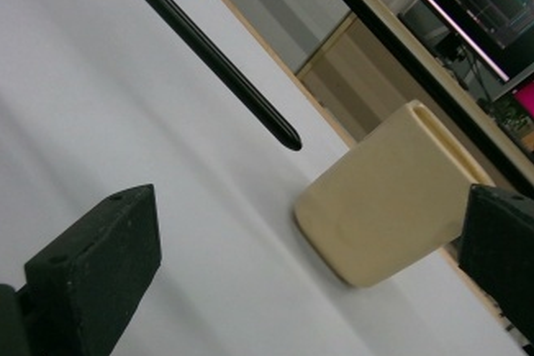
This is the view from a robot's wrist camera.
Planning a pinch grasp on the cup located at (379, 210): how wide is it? About 8 cm, judging by the image.
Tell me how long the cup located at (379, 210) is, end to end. 13 cm, roughly.
